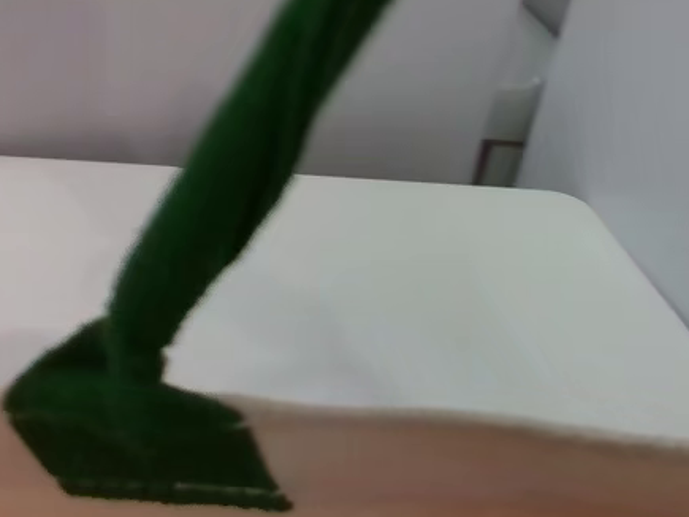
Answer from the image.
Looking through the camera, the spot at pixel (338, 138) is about 736 millimeters away.
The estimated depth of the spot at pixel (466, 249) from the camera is 612 millimeters.
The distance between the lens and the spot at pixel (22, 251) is 538 millimeters.
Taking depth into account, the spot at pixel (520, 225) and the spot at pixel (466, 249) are 60 millimeters apart.
